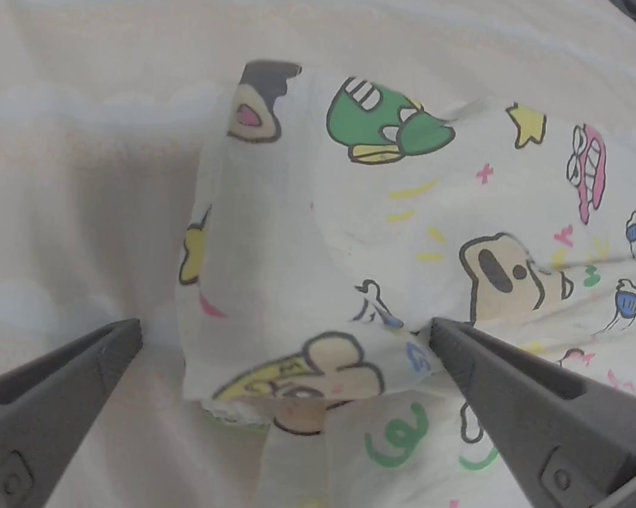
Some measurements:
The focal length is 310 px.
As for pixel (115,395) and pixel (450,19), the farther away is pixel (450,19).
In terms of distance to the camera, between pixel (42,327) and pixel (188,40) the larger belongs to pixel (188,40).
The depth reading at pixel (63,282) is 8.0 centimeters.
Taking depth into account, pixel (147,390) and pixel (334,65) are 13.3 centimeters apart.
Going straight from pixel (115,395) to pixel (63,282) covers 3.8 centimeters.
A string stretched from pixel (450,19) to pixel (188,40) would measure 14.1 centimeters.
